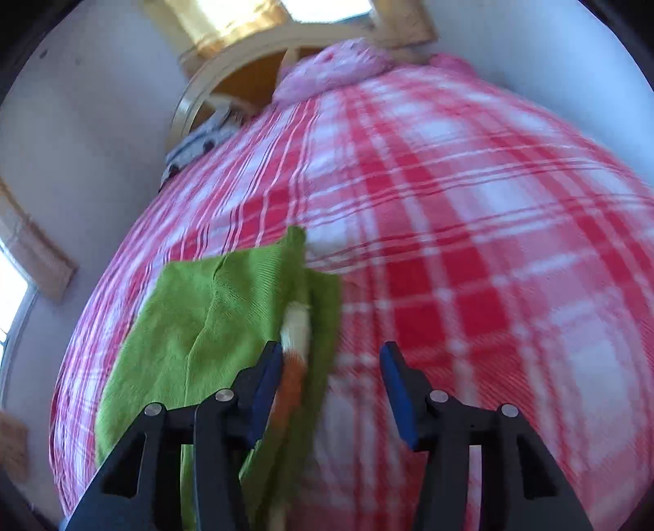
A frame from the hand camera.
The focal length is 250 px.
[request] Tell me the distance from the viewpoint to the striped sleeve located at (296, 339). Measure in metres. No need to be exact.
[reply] The camera is separated from the striped sleeve located at (296, 339) by 0.15 metres.
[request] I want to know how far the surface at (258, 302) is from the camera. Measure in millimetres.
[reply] In camera coordinates, the surface at (258, 302) has a depth of 165 millimetres.
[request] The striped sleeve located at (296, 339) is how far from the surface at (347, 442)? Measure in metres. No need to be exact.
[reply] From the surface at (347, 442) to the striped sleeve located at (296, 339) it is 0.07 metres.
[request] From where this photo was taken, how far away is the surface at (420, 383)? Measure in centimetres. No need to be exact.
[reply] From where the picture was taken, the surface at (420, 383) is about 8 centimetres away.
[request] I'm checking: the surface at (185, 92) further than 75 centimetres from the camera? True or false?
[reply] True.
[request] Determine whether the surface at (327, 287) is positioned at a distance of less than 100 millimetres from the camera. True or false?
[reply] False.
